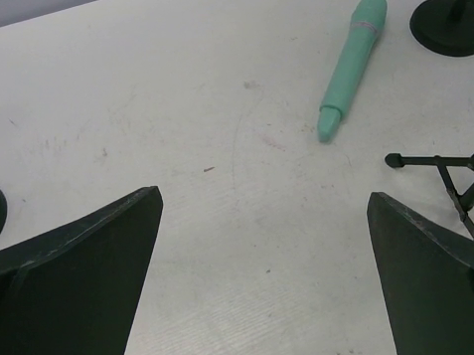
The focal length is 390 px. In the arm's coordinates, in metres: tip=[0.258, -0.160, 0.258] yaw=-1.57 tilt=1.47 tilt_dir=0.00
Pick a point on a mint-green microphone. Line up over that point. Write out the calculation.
Mint-green microphone: at (369, 17)
Where the gripper would land: (271, 320)
Offset right in the picture ≈ 0.119 m
Offset up in the picture ≈ 0.360 m
Picture right, in the arm's axes = (cos(yaw), sin(yaw)) = (cos(-1.57), sin(-1.57)) = (0.001, -1.000)
Picture up, in the arm's axes = (-sin(yaw), cos(yaw)) = (1.000, 0.001)
Move = offset right × picture right + offset up × picture up = 0.119 × (0.001, -1.000) + 0.360 × (1.000, 0.001) = (0.360, -0.119) m
Goal = tip + move = (0.258, -0.160) + (0.360, -0.119) = (0.618, -0.279) m
Length of the move = √(0.360² + (-0.119)²) = 0.379 m
Already lined up (within 0.02 m)? 0.379 ≥ 0.02, so no
